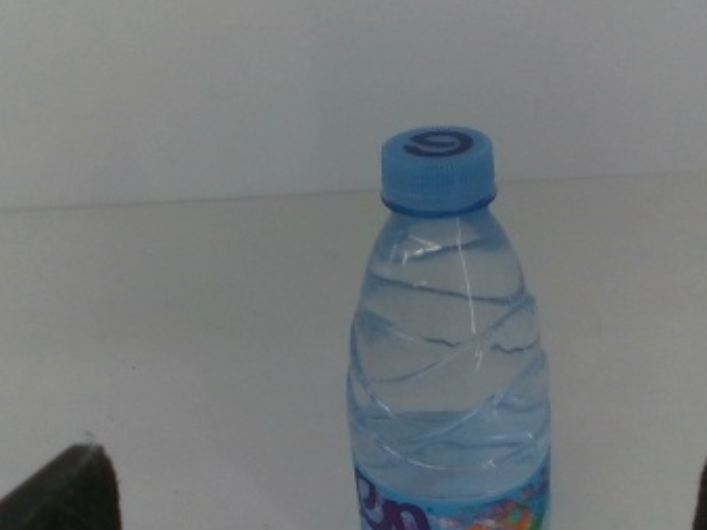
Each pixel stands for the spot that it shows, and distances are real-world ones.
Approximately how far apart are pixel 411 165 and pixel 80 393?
0.267 metres

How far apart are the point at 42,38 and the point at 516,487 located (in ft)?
1.511

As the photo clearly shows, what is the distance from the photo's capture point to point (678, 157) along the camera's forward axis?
0.633m

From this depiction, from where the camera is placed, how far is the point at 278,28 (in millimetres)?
600

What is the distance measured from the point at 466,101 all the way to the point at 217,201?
0.183 meters

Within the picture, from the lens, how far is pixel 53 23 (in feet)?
1.982

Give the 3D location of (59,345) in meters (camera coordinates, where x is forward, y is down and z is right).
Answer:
(0.493, 0.042, -0.153)

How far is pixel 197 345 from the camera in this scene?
0.485m

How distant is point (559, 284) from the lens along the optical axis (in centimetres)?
52.0

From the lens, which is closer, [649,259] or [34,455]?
[34,455]

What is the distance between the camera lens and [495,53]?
23.72 inches

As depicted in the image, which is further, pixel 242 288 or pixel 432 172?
pixel 242 288

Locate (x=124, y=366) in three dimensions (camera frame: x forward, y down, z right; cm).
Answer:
(47.1, 5.0, -11.4)

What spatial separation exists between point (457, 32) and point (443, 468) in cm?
38.1

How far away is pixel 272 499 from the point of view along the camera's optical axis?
1.249 ft

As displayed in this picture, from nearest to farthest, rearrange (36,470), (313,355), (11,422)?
1. (36,470)
2. (11,422)
3. (313,355)

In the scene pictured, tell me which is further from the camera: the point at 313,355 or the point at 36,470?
the point at 313,355

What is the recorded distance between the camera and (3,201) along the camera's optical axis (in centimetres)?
66.7

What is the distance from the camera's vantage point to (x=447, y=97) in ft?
2.029

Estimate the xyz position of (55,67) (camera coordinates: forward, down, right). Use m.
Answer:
(0.618, -0.129, -0.195)

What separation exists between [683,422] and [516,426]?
0.543 ft

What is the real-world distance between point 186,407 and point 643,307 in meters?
0.240

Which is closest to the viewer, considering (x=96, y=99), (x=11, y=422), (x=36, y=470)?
(x=36, y=470)
